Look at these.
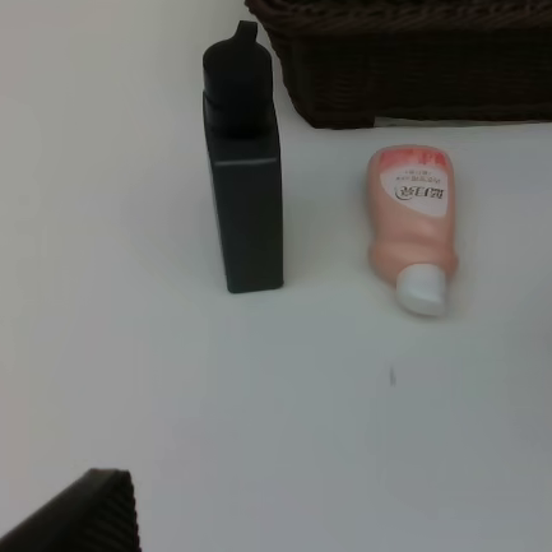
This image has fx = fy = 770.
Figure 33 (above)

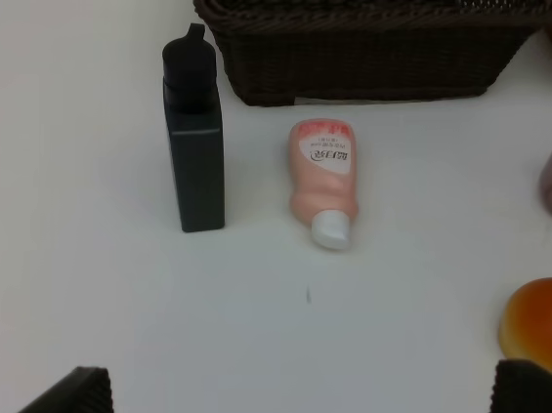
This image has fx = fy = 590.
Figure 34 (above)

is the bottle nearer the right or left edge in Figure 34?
Left.
